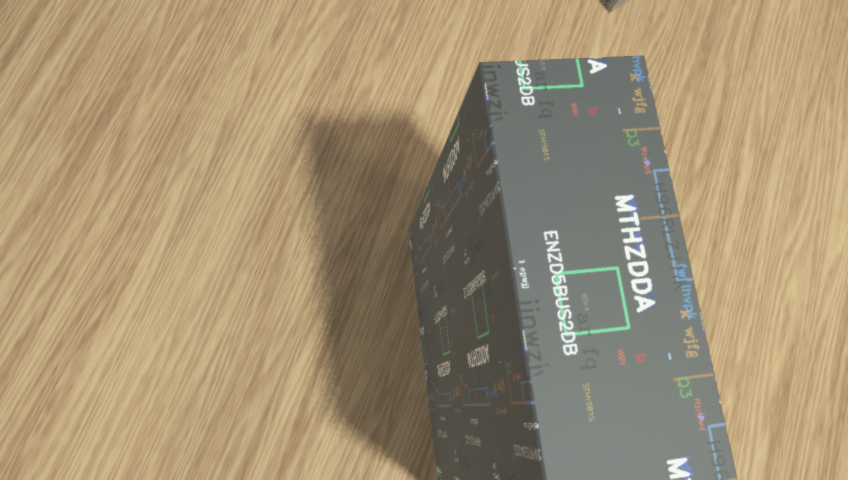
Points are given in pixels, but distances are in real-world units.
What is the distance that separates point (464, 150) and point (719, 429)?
0.129 meters

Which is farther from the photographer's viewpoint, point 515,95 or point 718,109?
point 718,109

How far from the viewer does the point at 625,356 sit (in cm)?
20.0

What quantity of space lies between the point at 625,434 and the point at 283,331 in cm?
25.2

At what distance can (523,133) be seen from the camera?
0.214 metres

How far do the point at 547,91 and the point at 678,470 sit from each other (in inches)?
4.94

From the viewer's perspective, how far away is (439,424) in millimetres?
366

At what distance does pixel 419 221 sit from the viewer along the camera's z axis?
37.6 cm

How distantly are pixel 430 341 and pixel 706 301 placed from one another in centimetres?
20.0

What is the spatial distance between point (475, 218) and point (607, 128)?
0.057 meters

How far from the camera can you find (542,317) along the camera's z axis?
0.200 m

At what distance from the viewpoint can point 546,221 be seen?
20.8cm

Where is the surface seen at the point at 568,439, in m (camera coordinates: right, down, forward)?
(0.042, 0.058, 0.192)

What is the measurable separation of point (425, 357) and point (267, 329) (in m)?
0.098

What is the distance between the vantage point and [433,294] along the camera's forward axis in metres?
0.350

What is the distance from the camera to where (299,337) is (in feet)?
1.313

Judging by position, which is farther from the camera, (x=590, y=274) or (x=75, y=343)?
(x=75, y=343)

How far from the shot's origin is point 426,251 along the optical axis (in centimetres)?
36.1

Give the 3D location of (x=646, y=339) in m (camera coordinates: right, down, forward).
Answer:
(0.069, 0.031, 0.202)

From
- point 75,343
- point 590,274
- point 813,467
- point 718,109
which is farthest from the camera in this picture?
point 718,109

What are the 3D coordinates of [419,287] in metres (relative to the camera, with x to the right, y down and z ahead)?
(-0.003, 0.029, 0.398)

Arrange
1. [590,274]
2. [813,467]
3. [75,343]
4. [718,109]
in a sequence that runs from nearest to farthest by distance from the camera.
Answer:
[590,274]
[75,343]
[813,467]
[718,109]

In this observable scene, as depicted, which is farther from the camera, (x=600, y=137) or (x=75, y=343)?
(x=75, y=343)
